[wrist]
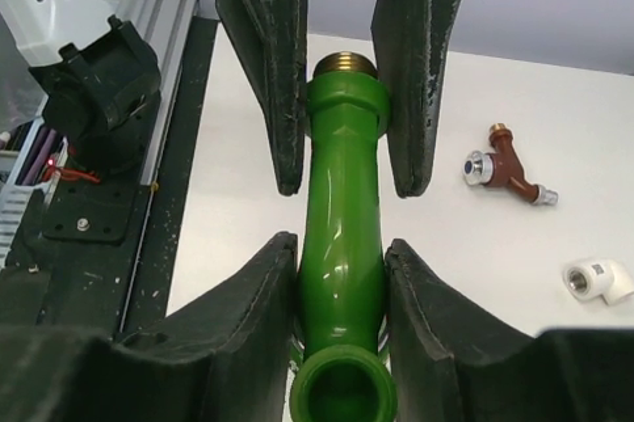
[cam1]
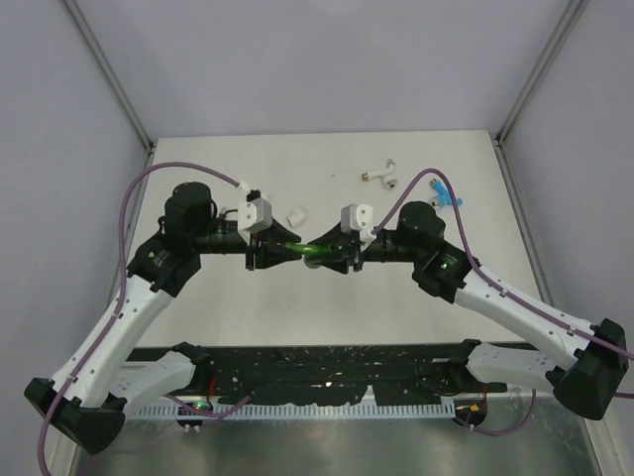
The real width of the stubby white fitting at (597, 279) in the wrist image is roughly 4 centimeters.
